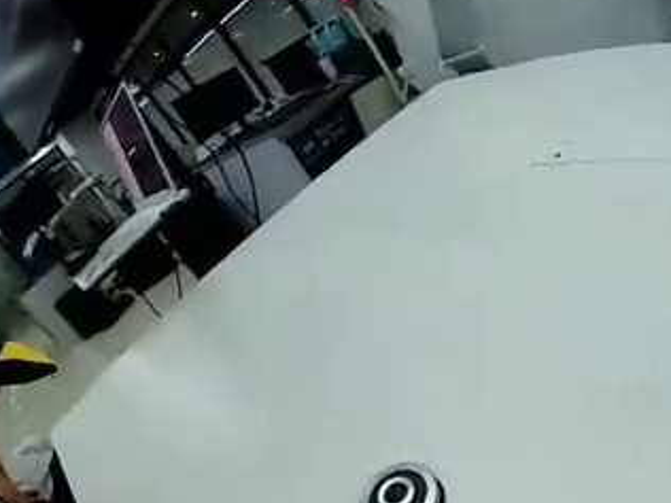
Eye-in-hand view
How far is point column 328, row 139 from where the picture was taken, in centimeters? 239.2 cm or so.
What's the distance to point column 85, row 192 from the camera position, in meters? It's 3.971 m away.
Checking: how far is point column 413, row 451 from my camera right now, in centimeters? That's 24.0 cm.
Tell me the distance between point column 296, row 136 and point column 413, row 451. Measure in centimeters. 216.9 cm
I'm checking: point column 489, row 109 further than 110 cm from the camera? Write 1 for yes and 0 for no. 0
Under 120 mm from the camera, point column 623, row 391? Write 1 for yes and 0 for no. 0
